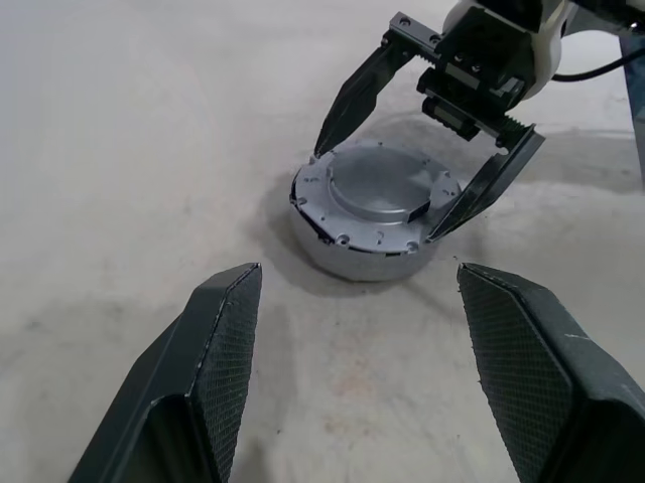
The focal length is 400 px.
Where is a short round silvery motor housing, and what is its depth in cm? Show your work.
Pixel: (368, 200)
Edges: (295, 176), (428, 235)
Apparent size = √((428 − 295)² + (235 − 176)²) = 145 px
Physical size ≈ 7.8 cm
Depth = focal length × physical size ÷ apparent size = 400 × 7.8 ÷ 145 = 21.5 cm
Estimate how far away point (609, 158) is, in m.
0.295
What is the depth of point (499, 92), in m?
0.188
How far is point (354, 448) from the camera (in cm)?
15.6
